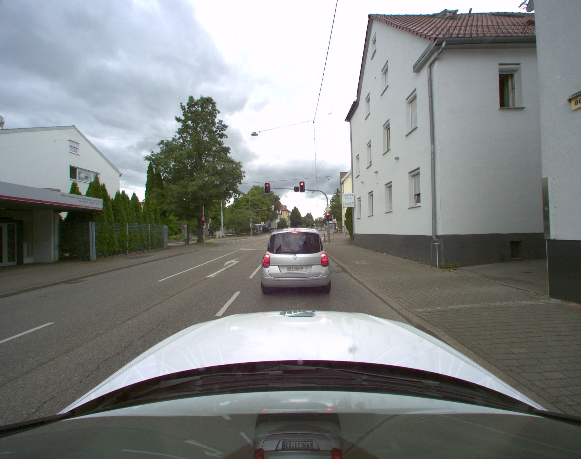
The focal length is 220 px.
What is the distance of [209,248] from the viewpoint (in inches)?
795

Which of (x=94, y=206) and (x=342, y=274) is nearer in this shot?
(x=342, y=274)

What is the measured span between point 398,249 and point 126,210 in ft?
55.9

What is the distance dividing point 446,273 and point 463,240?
1.54 m

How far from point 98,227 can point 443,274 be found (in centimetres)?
1675

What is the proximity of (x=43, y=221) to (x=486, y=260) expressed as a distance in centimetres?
2051

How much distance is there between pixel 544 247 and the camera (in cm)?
403

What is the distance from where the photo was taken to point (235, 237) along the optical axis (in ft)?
157

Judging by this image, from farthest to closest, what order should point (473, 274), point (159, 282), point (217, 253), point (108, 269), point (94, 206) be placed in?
point (217, 253)
point (94, 206)
point (108, 269)
point (159, 282)
point (473, 274)

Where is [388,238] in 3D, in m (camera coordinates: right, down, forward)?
(4.64, 0.48, 10.70)

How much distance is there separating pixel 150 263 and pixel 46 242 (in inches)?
232

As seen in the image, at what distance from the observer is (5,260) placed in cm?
1075

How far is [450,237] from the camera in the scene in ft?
22.8

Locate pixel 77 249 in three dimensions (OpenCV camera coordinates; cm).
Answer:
(-1206, 115, 1208)

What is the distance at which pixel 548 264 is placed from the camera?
3964 millimetres

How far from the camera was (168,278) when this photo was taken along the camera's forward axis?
733cm

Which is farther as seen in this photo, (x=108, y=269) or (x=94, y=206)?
(x=94, y=206)

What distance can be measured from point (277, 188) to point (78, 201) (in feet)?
47.7

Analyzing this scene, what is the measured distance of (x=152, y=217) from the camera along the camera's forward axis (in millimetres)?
17642

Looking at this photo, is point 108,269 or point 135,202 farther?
point 135,202

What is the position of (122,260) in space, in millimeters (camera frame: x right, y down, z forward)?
(-9766, 1809, 12376)

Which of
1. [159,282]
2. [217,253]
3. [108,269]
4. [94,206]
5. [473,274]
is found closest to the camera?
[473,274]

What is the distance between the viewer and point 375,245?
12365 mm
